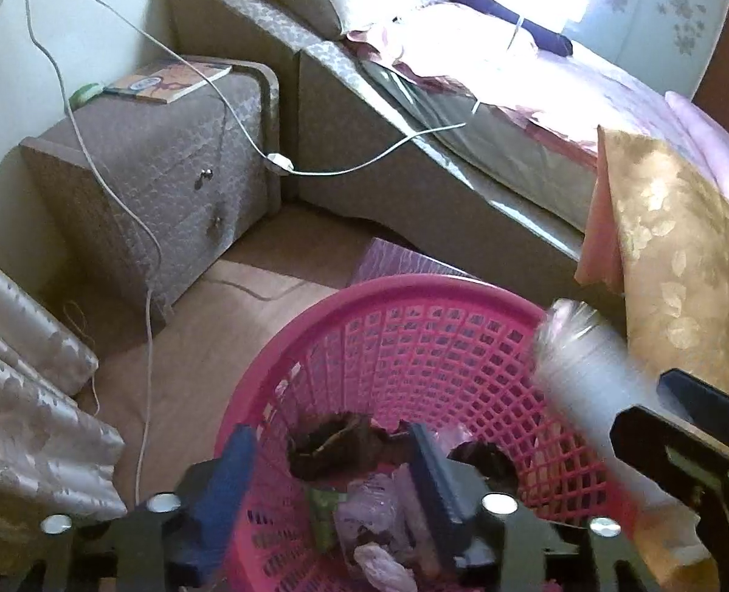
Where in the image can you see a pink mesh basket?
[450,326]

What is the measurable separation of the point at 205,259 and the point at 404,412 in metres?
0.690

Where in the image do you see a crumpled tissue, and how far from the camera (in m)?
(390, 574), 0.199 m

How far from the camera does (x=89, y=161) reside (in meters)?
0.425

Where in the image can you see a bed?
[511,118]

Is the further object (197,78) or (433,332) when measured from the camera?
(197,78)

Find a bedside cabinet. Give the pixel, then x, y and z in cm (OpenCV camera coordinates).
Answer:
(159, 179), at (-34.9, -21.4, 56.5)

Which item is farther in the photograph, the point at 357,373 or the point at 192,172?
the point at 192,172

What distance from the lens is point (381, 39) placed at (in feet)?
2.289

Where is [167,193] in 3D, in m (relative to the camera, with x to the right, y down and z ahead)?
(-0.349, -0.196, 0.597)

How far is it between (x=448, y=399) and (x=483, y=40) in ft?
3.436

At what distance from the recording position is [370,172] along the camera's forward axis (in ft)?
2.702

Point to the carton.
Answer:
[590,386]

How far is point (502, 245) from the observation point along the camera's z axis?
776 mm

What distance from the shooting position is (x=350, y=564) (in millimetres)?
226

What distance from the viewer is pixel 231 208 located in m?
0.804

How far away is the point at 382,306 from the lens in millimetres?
195

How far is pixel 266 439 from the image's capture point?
16.6cm

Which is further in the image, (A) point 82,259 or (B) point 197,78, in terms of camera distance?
(A) point 82,259

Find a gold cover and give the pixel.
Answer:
(694, 301)

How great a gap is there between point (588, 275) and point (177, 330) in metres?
0.808

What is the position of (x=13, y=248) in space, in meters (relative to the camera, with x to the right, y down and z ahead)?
(-0.792, -0.145, 0.575)

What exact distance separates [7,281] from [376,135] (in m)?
0.736
